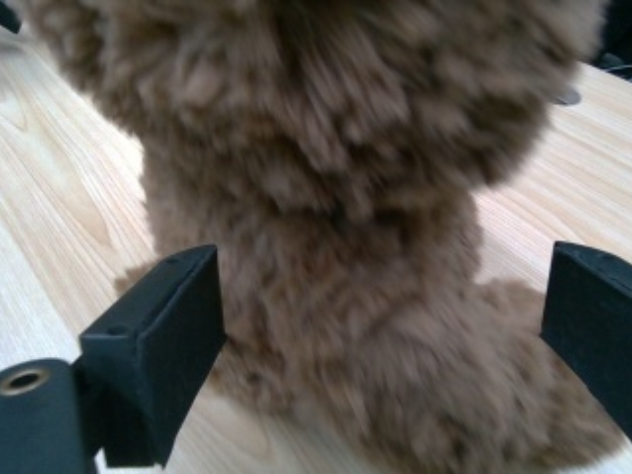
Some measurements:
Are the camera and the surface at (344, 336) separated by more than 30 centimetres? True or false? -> False.
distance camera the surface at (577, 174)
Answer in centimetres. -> Roughly 31.2 centimetres from the viewpoint.
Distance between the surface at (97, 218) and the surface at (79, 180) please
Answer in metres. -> Estimated: 0.044 metres.
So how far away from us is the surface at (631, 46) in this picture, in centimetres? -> I'd say 168.6 centimetres.
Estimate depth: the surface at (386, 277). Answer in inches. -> Estimated at 5.4 inches.
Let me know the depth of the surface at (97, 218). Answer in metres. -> Depth: 0.278 metres.
